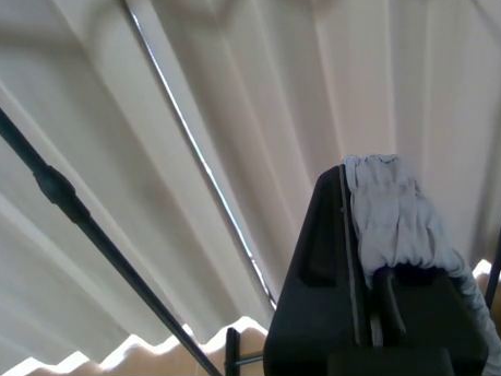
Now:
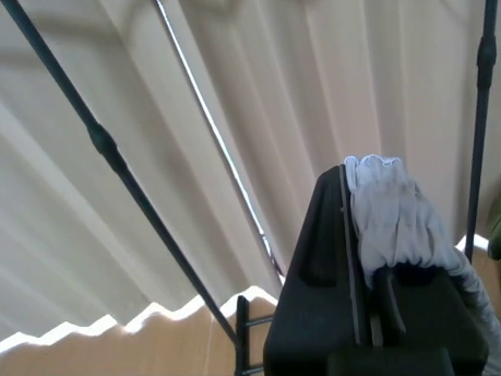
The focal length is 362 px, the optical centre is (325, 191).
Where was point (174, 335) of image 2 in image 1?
[156, 369]
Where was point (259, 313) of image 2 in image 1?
[250, 346]
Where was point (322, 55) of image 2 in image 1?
[334, 74]
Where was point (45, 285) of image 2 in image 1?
[4, 322]
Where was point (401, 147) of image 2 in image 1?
[418, 176]
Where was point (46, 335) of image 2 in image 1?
[9, 371]
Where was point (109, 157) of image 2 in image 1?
[65, 206]
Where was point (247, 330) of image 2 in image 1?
[237, 368]
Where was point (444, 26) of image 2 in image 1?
[481, 45]
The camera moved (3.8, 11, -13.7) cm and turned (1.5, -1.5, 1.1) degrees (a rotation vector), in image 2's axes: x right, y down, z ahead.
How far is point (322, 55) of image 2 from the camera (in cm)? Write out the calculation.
Match in image 1: (334, 74)
Lens distortion: small
Without the rotation = (334, 74) rotated by (-1.5, 1.5, -1.1) degrees = (341, 84)
Shift in y = 84 - 55 = 29 px
Pixels from centre = 84 - 191 = -107 px
Depth = (focal length · move down - pixels from centre · move ahead) / shift = (362 · 11 - (-107) · (-13.7)) / 29 = (3982 - 1465.9) / 29 = 2516.1 / 29 = 86.8 cm
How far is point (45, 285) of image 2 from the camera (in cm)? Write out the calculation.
Match in image 1: (4, 322)
Lens distortion: small
Without the rotation = (4, 322) rotated by (-1.5, 1.5, -1.1) degrees = (20, 336)
Shift in y = 336 - 285 = 51 px
Pixels from centre = 336 - 191 = 145 px
Depth = (focal length · move down - pixels from centre · move ahead) / shift = (362 · 11 - 145 · (-13.7)) / 51 = (3982 - (-1986.5)) / 51 = 5968.5 / 51 = 117.0 cm
